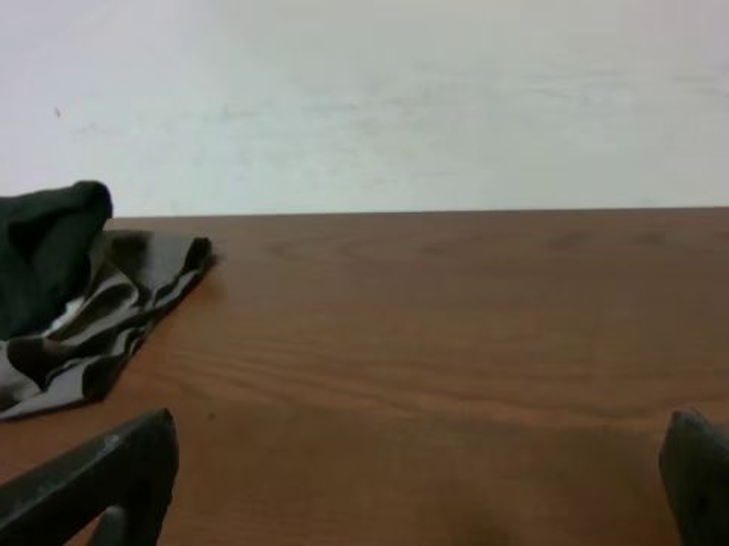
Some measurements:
Prompt: remaining gripper advance to the grey garment at column 32, row 373 (mm)?
Response: about 230 millimeters

Prompt: how far left or right do the fingers have to go to be in line with the grey garment at column 32, row 373
[mm]
Response: 294 millimeters left

